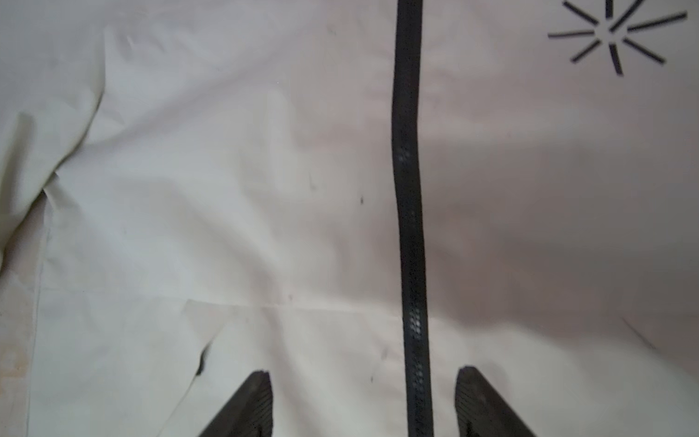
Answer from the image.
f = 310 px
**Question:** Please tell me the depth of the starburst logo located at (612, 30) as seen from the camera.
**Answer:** 14.6 centimeters

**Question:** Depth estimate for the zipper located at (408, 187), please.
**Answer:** 16.7 centimeters

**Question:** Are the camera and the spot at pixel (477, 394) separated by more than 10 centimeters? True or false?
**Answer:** false

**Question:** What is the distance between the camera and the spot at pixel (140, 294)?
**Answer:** 20.2 centimeters

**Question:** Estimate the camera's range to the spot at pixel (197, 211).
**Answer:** 19.7 centimeters

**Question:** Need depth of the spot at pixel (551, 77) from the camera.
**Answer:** 14.7 centimeters

